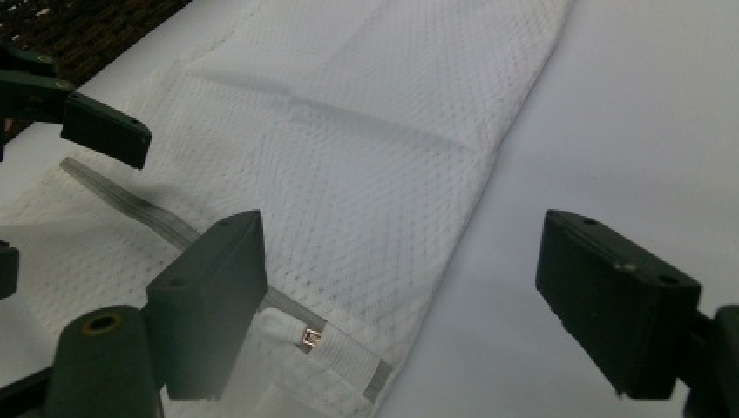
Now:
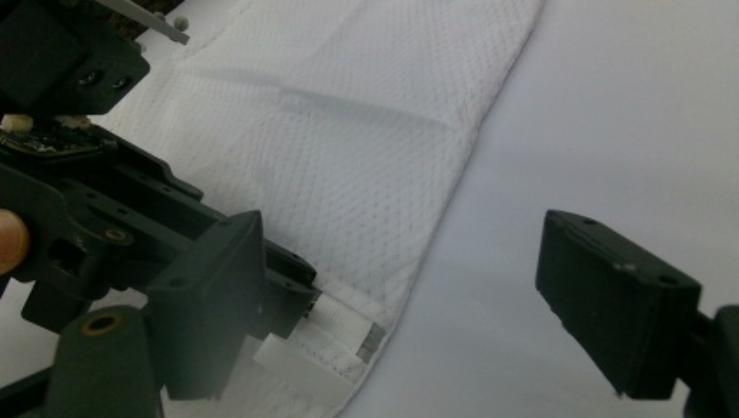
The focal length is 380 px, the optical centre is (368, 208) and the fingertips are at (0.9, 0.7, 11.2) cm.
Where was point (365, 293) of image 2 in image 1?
[373, 325]
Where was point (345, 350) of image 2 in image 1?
[352, 391]
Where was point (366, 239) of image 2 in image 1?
[377, 263]
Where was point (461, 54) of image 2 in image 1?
[480, 69]
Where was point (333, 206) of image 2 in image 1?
[342, 225]
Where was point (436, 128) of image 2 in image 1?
[454, 148]
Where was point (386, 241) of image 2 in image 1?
[398, 265]
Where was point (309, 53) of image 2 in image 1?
[321, 61]
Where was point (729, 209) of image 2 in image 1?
out of view
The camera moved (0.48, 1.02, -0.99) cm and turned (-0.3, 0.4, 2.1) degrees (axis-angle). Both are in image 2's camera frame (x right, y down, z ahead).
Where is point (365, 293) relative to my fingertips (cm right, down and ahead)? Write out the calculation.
Match in image 1: (373, 325)
Lens distortion: small
Without the rotation = (373, 325) rotated by (0.3, -0.4, -2.1) degrees = (375, 323)
Disparity in y = 323 − 293 = 30 px
Pixels from centre = 323 − 208 = 115 px
Depth = (focal length × move down − pixels from centre × move ahead) ÷ disparity = (380 × 1.02 − 115 × (-0.99)) ÷ 30 = (387.6 − (-113.85)) ÷ 30 = 501.45 ÷ 30 = 16.7 cm
Right of the camera = (x − centre x) × depth ÷ focal length = (365 − 368) × 16.7 ÷ 380 = -0.1 cm
Down from the camera = (y − centre y) × depth ÷ focal length = (293 − 208) × 16.7 ÷ 380 = 3.7 cm
From the fingertips = (right, down, depth) − fingertips = (-0.1, 3.7, 16.7) − (0.9, 0.7, 11.2) = (-1.0, 3.0, 5.5) cm
Between the fingers? no
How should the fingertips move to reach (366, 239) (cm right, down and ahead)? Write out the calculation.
Match in image 1: (377, 263)
Lens distortion: small
Without the rotation = (377, 263) rotated by (0.3, -0.4, -2.1) degrees = (376, 261)
Disparity in y = 261 − 239 = 22 px
Pixels from centre = 261 − 208 = 53 px
Depth = (focal length × move down − pixels from centre × move ahead) ÷ disparity = (380 × 1.02 − 53 × (-0.99)) ÷ 22 = (387.6 − (-52.47)) ÷ 22 = 440.07 ÷ 22 = 20.0 cm
Right of the camera = (x − centre x) × depth ÷ focal length = (366 − 368) × 20.0 ÷ 380 = -0.1 cm
Down from the camera = (y − centre y) × depth ÷ focal length = (239 − 208) × 20.0 ÷ 380 = 1.6 cm
From the fingertips = (right, down, depth) − fingertips = (-0.1, 1.6, 20.0) − (0.9, 0.7, 11.2) = (-1.0, 0.9, 8.8) cm
Between the fingers? no
